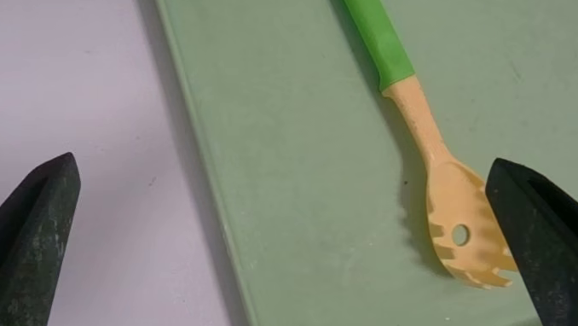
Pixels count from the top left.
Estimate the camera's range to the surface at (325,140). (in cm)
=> 24.7cm
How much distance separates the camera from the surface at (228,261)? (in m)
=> 0.233m
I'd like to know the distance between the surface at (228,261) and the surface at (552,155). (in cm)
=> 16.4cm
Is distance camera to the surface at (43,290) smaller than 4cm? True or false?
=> false
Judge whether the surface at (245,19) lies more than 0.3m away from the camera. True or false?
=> false
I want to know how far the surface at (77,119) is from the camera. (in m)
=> 0.223m
